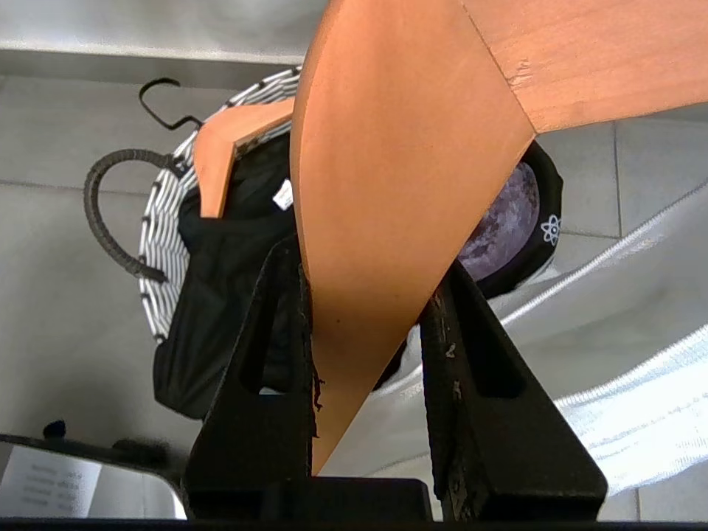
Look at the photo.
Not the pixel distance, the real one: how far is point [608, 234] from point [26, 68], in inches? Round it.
44 in
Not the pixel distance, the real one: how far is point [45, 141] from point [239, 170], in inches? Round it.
25 in
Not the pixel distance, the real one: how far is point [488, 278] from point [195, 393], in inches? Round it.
10 in
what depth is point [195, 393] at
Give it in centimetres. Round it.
40 cm
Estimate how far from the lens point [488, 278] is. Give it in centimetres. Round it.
37 cm
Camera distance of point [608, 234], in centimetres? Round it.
79 cm
